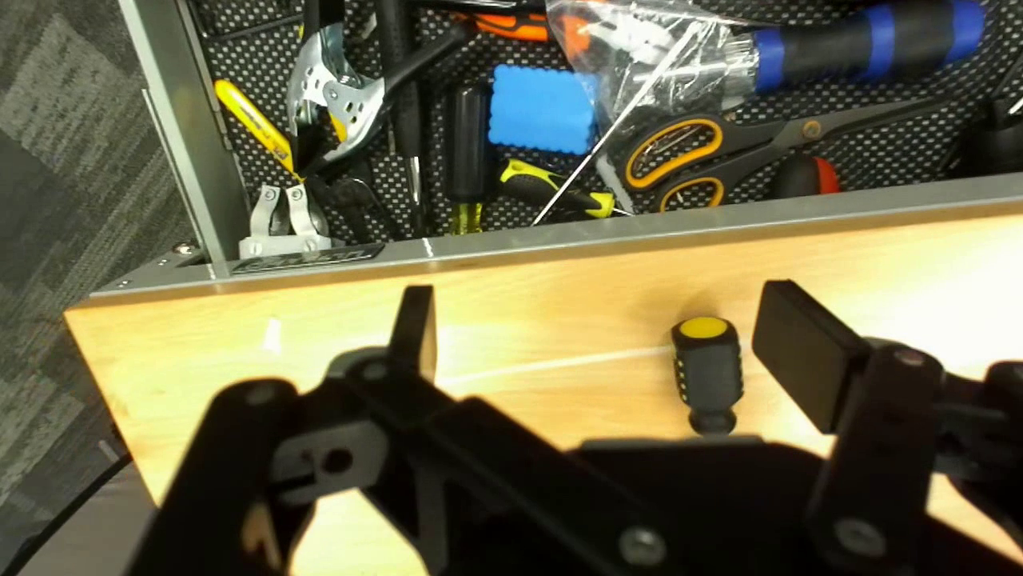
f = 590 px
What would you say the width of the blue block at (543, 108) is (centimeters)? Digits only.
6.4
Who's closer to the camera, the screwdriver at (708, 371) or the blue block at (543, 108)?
screwdriver
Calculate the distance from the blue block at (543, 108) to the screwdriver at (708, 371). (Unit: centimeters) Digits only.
19.0
